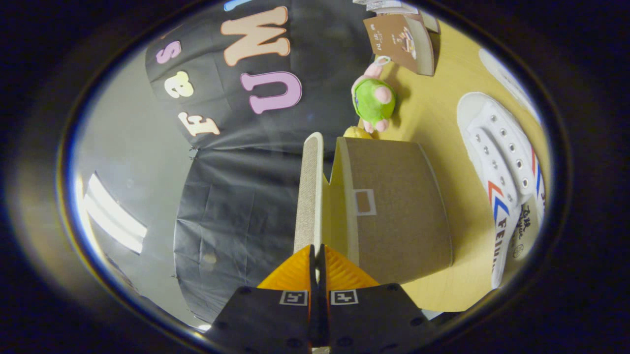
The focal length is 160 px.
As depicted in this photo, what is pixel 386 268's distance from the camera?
15.0 centimetres

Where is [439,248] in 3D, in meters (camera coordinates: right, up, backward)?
(0.168, -0.104, -0.162)

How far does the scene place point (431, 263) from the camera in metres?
0.149

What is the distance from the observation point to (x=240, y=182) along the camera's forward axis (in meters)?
1.004

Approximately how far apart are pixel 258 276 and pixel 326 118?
1090 millimetres

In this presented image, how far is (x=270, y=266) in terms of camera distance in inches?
28.25

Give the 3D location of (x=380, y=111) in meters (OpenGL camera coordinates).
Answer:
(0.143, 0.192, -0.326)

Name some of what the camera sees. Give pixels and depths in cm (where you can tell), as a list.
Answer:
- brown fabric storage box (393,211): 19.0 cm
- wooden table (442,122): 19.3 cm
- black cloth wall (236,207): 90.5 cm
- white canvas shoe (506,172)

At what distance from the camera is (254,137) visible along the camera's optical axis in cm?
108.9

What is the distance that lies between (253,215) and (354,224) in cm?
83.2

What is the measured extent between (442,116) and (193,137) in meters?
1.675

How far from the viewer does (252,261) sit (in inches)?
28.64

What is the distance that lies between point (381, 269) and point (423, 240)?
0.242 ft

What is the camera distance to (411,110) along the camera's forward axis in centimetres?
27.9

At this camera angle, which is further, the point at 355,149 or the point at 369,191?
the point at 355,149

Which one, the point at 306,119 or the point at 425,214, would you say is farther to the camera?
the point at 306,119

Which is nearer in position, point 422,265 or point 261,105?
point 422,265

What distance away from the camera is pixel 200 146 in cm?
122.2
